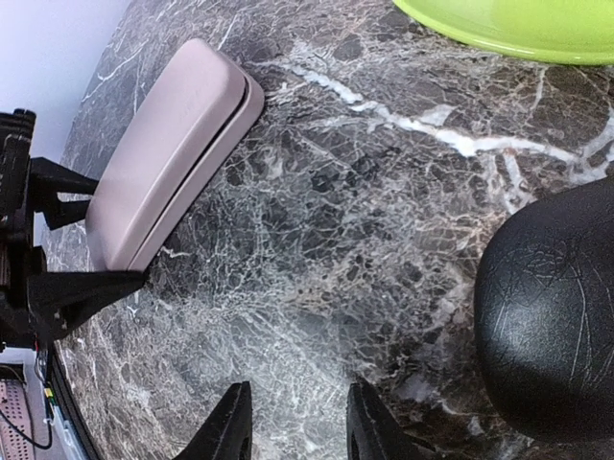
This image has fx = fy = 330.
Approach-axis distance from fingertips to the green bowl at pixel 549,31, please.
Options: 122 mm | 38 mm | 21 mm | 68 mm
38 mm
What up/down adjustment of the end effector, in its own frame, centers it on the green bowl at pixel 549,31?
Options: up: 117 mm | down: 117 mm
up: 117 mm
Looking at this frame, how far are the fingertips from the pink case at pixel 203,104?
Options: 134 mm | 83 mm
134 mm
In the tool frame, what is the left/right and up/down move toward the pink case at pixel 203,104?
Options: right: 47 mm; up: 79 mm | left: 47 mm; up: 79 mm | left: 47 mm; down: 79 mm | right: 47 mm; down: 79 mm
left: 47 mm; up: 79 mm
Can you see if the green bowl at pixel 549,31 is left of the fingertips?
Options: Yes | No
No
